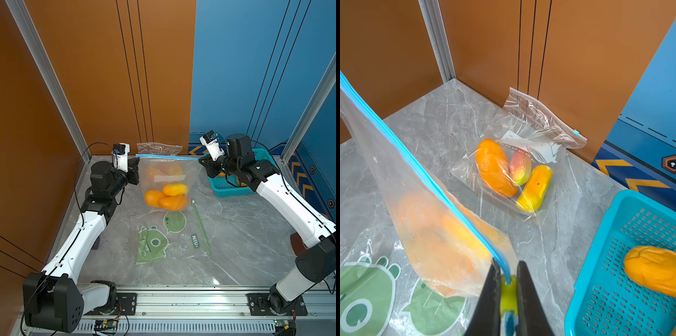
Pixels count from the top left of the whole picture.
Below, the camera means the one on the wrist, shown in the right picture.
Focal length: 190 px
- the yellow-green zipper slider at (508, 293) offset from gripper (L/R): Left: 1 millimeter
